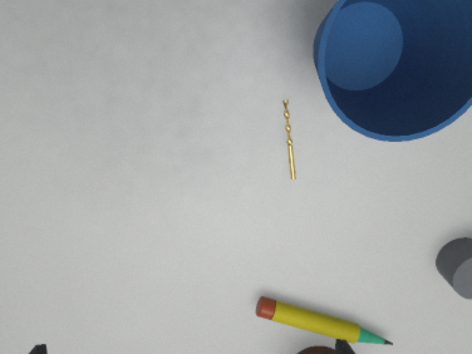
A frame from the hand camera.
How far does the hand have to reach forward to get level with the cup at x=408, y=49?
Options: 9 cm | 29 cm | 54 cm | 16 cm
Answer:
16 cm
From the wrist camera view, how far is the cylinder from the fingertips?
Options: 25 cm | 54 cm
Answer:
25 cm
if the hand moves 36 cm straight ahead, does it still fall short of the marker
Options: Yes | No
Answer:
No
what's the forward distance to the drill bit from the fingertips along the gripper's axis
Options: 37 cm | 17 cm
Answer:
17 cm
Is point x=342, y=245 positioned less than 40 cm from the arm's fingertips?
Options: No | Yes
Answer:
Yes
